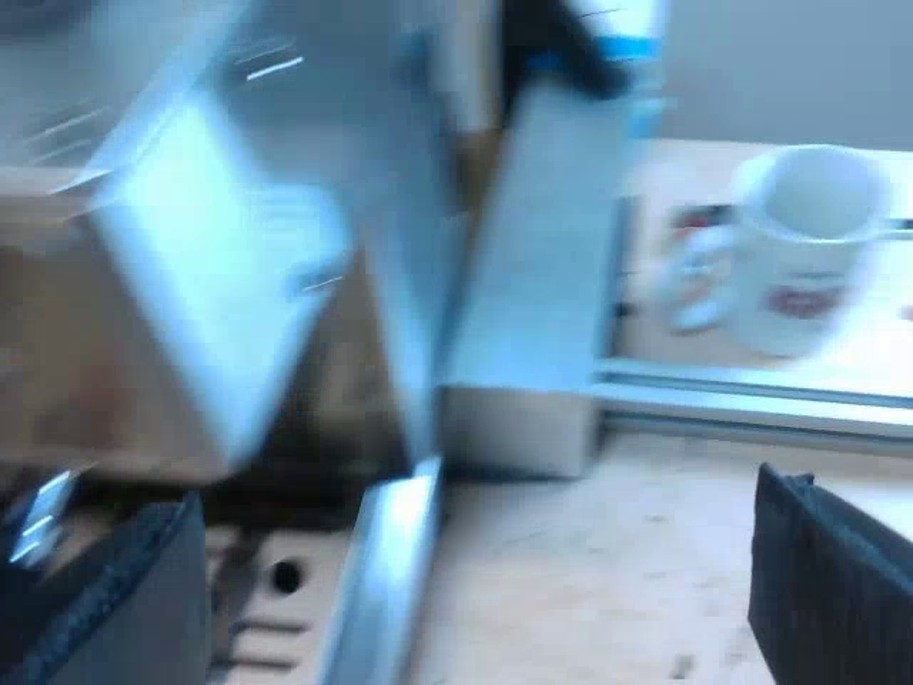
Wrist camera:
Before I do anything, I need to know how wide the white mug seen at (x=806, y=217) is.
(A) 111 mm (B) 73 mm (C) 48 mm
Answer:
B
What's your best estimate of how long the white mug seen at (x=806, y=217) is?
(A) 58 mm (B) 29 mm (C) 116 mm
Answer:
C
